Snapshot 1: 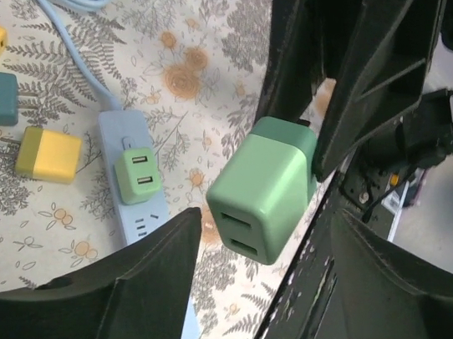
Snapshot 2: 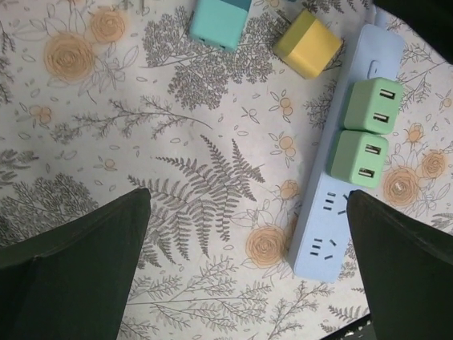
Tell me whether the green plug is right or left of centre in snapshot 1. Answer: Left
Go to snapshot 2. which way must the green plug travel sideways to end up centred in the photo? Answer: Left
